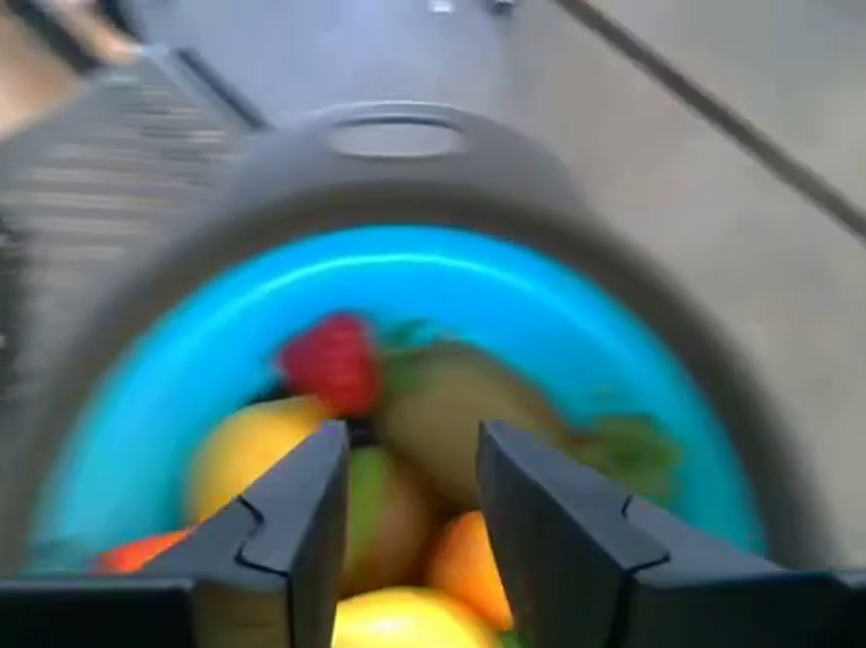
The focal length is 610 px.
**Going by the picture, should the yellow lemon be shifted left or right to make it more off-centre?**
left

**Looking at this photo's reflection in a mirror, which side of the picture is the yellow lemon on, right or left?**
right

